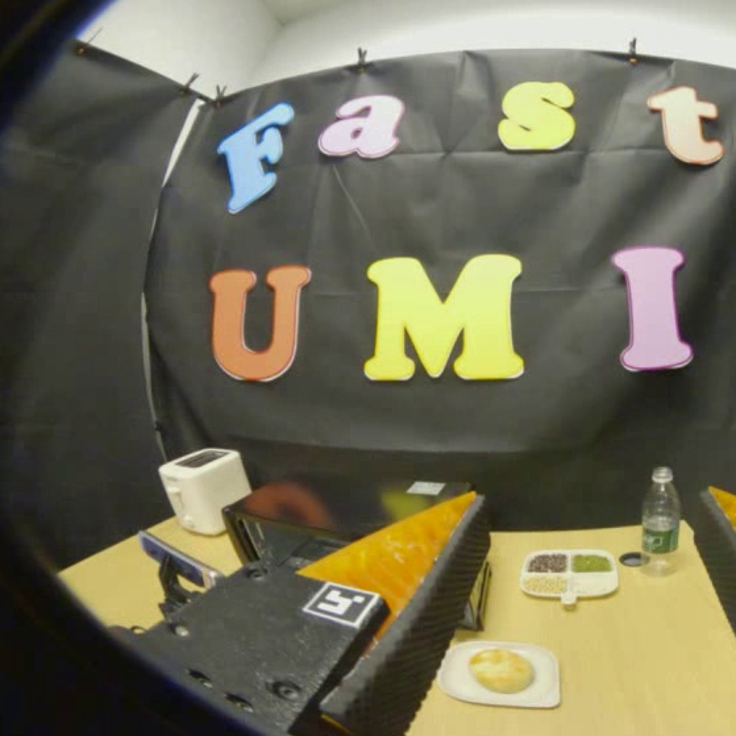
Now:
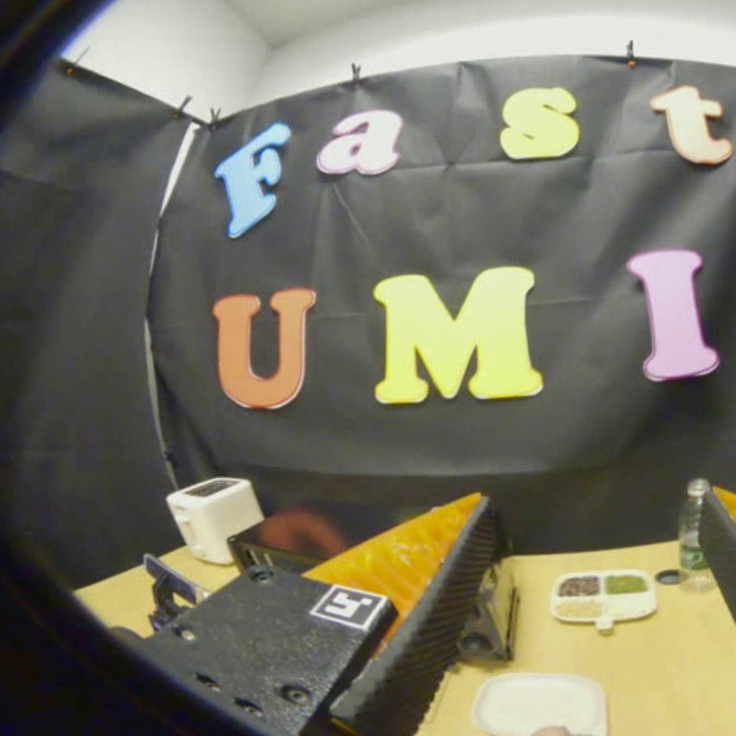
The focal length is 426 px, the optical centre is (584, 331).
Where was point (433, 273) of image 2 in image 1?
[425, 257]
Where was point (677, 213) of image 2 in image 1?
[664, 211]
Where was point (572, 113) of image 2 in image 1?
[569, 108]
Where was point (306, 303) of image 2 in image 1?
[301, 280]
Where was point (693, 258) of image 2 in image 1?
[675, 256]
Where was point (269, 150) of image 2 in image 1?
[272, 129]
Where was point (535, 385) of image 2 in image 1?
[516, 369]
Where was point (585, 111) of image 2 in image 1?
[582, 106]
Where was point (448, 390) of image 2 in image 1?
[434, 370]
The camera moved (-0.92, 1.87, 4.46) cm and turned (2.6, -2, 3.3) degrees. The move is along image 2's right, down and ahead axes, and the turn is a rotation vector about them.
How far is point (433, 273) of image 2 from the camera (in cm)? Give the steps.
In image 1: (425, 257)
Lens distortion: too large to triangulate
Estimated depth ≈ 88.8 cm
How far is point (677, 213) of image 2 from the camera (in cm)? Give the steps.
In image 1: (664, 211)
Lens distortion: too large to triangulate
Estimated depth ≈ 99.8 cm
